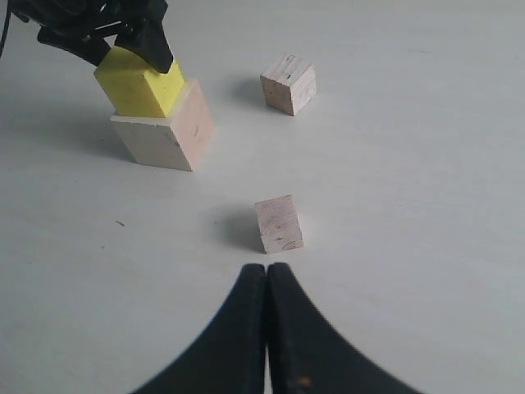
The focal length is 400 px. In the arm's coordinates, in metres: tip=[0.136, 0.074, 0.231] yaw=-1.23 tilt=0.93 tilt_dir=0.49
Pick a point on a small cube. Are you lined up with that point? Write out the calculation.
Small cube: at (289, 81)
Going straight down, the gripper lands at: (315, 387)
Gap right in the image ~ -0.011 m
Gap up in the image ~ 0.329 m
Image right, in the arm's axes = (cos(yaw), sin(yaw)) = (cos(-1.23), sin(-1.23)) = (0.334, -0.942)
Image up, in the arm's axes = (-sin(yaw), cos(yaw)) = (0.942, 0.334)
Move = gap right * image right + gap up * image up = -0.011 * (0.334, -0.942) + 0.329 * (0.942, 0.334) = (0.306, 0.120) m
Target = tip + move = (0.136, 0.074) + (0.306, 0.120) = (0.442, 0.194) m
Length of the move = sqrt(0.306**2 + 0.120**2) = 0.329 m
Lined up (within 0.02 m)? 0.329 >= 0.02, so no
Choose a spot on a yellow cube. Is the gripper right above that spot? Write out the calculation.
Yellow cube: at (135, 88)
Going straight down, the gripper lands at: (315, 387)
Gap right in the image ~ -0.162 m
Gap up in the image ~ 0.265 m
Image right, in the arm's axes = (cos(yaw), sin(yaw)) = (cos(-1.23), sin(-1.23)) = (0.334, -0.942)
Image up, in the arm's axes = (-sin(yaw), cos(yaw)) = (0.942, 0.334)
Move = gap right * image right + gap up * image up = -0.162 * (0.334, -0.942) + 0.265 * (0.942, 0.334) = (0.196, 0.241) m
Target = tip + move = (0.136, 0.074) + (0.196, 0.241) = (0.332, 0.315) m
Length of the move = sqrt(0.196**2 + 0.241**2) = 0.311 m
Lined up (within 0.02 m)? 0.311 >= 0.02, so no
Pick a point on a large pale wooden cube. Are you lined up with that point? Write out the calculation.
Large pale wooden cube: at (172, 141)
Going straight down, the gripper lands at: (315, 387)
Gap right in the image ~ -0.144 m
Gap up in the image ~ 0.245 m
Image right, in the arm's axes = (cos(yaw), sin(yaw)) = (cos(-1.23), sin(-1.23)) = (0.334, -0.942)
Image up, in the arm's axes = (-sin(yaw), cos(yaw)) = (0.942, 0.334)
Move = gap right * image right + gap up * image up = -0.144 * (0.334, -0.942) + 0.245 * (0.942, 0.334) = (0.183, 0.217) m
Target = tip + move = (0.136, 0.074) + (0.183, 0.217) = (0.319, 0.291) m
Length of the move = sqrt(0.183**2 + 0.217**2) = 0.284 m
Lined up (within 0.02 m)? 0.284 >= 0.02, so no
